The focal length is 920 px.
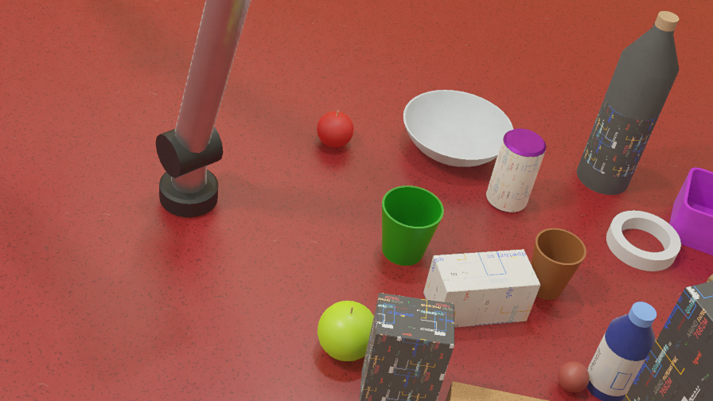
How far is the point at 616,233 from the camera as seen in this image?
4.603ft

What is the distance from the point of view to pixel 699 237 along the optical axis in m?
1.421

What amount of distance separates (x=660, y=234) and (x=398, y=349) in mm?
591

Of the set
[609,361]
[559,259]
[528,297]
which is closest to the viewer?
[609,361]

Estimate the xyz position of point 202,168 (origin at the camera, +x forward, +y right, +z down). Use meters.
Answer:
(1.311, -0.220, -0.046)

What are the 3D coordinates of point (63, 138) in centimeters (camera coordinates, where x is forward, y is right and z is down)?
(143.3, -45.7, -9.6)

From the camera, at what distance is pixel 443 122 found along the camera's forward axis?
157.9 cm

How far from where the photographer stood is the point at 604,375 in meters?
1.168

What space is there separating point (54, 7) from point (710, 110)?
4.069 feet

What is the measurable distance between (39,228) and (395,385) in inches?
21.96

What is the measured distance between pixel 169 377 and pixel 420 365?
1.028ft

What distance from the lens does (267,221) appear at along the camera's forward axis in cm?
135.7

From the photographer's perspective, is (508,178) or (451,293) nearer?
(451,293)

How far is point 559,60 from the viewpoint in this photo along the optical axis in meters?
1.793

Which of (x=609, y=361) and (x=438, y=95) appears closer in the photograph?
(x=609, y=361)

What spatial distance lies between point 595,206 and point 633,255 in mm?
131

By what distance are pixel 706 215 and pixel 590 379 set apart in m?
0.366

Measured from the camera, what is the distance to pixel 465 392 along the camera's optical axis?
1106 mm

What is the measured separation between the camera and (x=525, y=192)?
1414mm

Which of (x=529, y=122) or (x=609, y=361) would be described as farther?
(x=529, y=122)

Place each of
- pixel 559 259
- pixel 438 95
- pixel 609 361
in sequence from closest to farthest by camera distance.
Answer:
1. pixel 609 361
2. pixel 559 259
3. pixel 438 95

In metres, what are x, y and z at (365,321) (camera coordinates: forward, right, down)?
(1.153, 0.011, 0.151)

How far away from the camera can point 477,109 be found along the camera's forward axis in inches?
62.12
